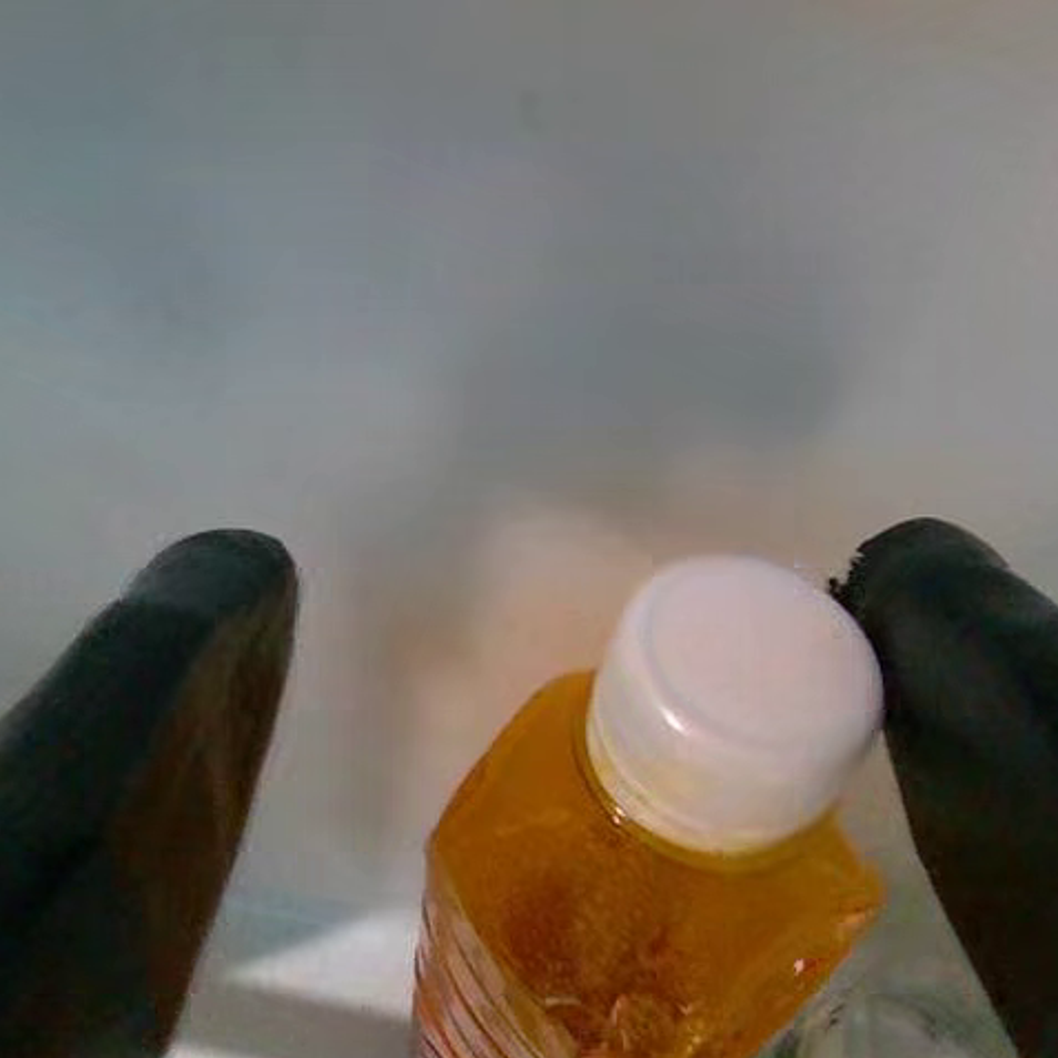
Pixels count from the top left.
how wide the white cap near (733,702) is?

2.6 cm

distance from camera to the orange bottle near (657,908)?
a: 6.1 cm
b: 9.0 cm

b: 9.0 cm

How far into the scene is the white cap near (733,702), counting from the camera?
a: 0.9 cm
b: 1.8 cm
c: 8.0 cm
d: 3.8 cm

c: 8.0 cm

